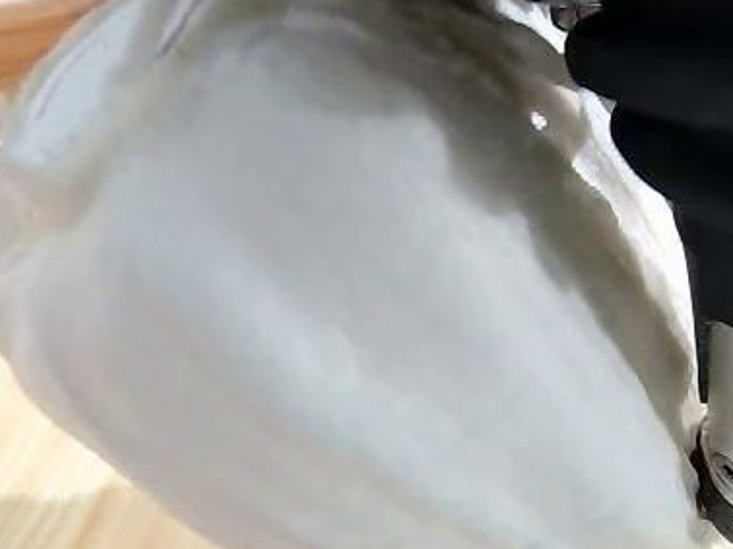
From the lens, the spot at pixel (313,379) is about 73 mm away.
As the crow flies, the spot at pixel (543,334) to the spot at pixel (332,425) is 30 mm.
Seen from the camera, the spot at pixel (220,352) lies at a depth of 72 mm.
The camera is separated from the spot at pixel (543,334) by 75 mm.
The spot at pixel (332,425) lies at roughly 73 mm from the camera.
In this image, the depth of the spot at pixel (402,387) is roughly 74 mm.
